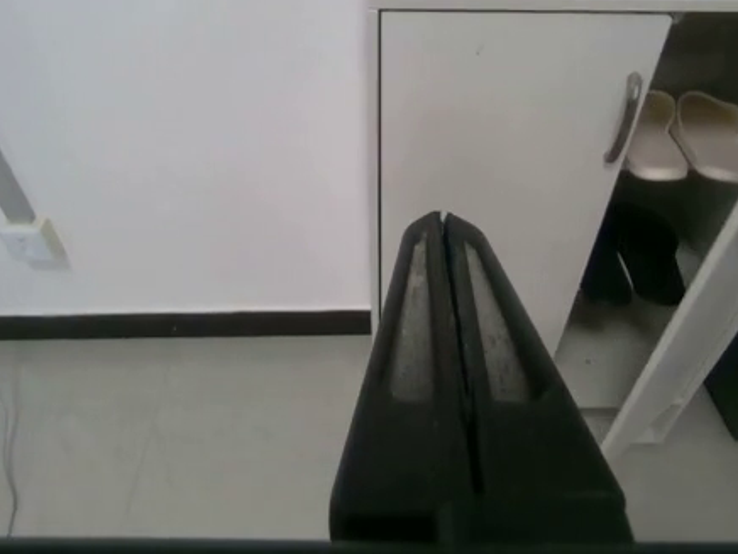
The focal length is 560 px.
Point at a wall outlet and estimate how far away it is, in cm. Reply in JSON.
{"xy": [33, 243], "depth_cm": 85.6}
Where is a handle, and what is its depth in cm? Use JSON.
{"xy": [633, 82], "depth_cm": 45.3}
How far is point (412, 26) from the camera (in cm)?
41.6
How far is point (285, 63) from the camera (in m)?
0.70
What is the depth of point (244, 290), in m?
0.98
